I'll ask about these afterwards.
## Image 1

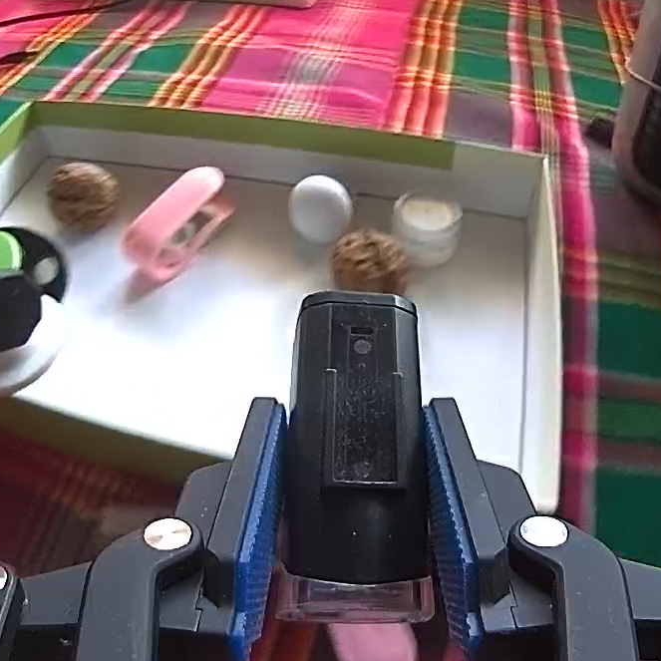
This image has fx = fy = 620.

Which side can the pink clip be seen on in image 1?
left
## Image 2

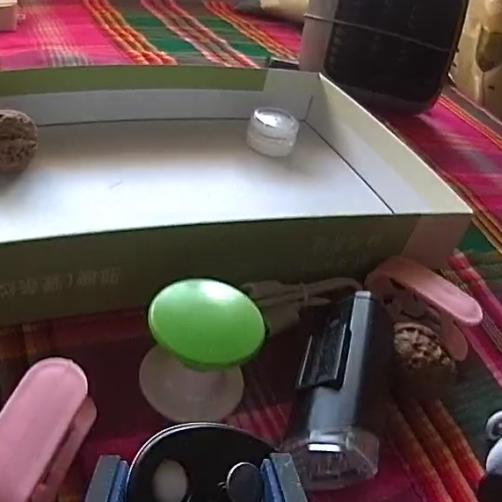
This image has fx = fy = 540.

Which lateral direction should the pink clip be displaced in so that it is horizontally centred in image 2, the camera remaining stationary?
right
